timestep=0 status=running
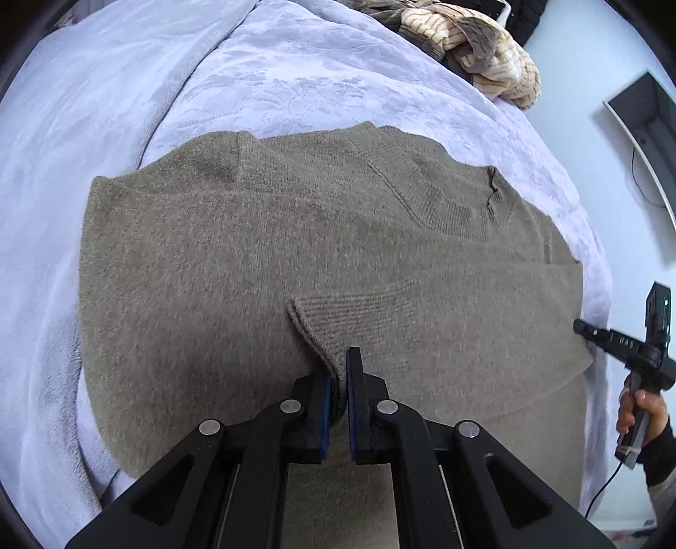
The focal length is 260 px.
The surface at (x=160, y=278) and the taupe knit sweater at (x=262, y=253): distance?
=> About 0.051 m
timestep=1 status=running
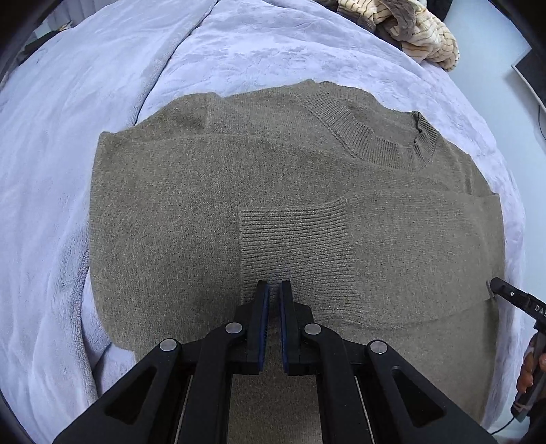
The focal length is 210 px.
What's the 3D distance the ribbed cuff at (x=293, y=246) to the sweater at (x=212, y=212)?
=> About 0.053 m
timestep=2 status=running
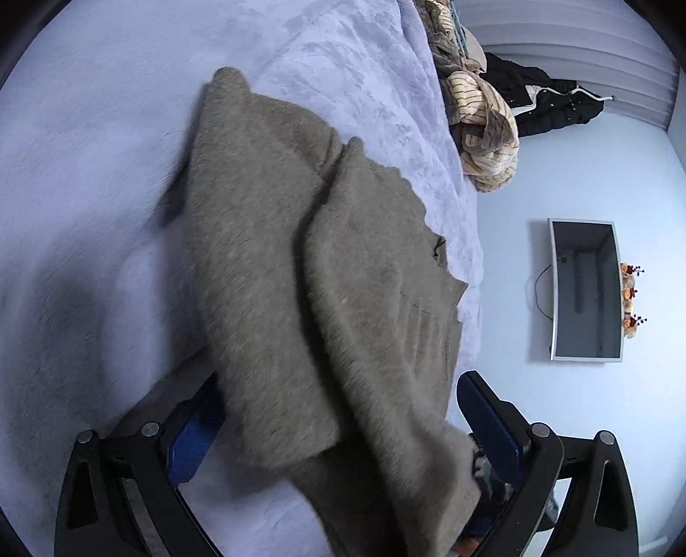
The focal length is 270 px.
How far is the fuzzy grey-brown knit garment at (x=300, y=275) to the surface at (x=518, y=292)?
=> About 1.400 m
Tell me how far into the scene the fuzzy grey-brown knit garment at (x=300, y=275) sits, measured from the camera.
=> About 0.110 m
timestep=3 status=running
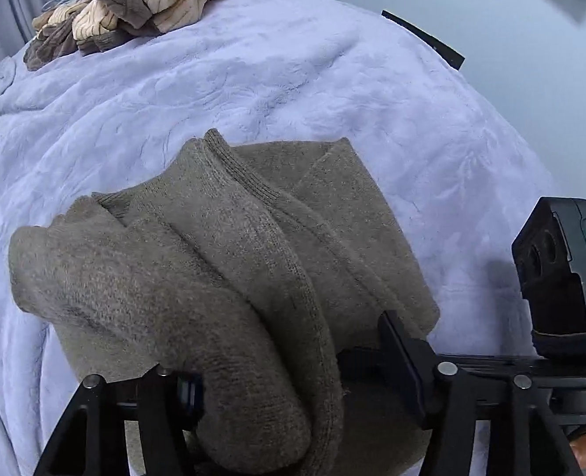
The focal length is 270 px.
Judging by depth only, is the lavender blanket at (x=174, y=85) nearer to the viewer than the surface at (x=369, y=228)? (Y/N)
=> N
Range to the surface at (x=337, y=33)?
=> About 0.243 m
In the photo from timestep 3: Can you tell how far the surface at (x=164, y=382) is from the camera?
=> About 0.070 m
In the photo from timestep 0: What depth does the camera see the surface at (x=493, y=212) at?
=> About 0.198 m
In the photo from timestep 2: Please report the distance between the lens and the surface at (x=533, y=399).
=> About 0.981 m
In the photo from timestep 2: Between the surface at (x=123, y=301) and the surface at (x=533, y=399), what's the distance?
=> About 1.475 m
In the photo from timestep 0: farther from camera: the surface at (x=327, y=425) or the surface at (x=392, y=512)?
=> The surface at (x=392, y=512)
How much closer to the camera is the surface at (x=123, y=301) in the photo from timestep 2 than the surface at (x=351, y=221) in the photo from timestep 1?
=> 0.064 m
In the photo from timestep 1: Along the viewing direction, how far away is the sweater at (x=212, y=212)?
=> About 0.120 m
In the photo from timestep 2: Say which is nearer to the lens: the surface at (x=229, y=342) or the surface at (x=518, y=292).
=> The surface at (x=229, y=342)
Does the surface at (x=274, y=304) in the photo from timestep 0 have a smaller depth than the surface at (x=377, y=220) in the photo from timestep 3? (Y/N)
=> Y
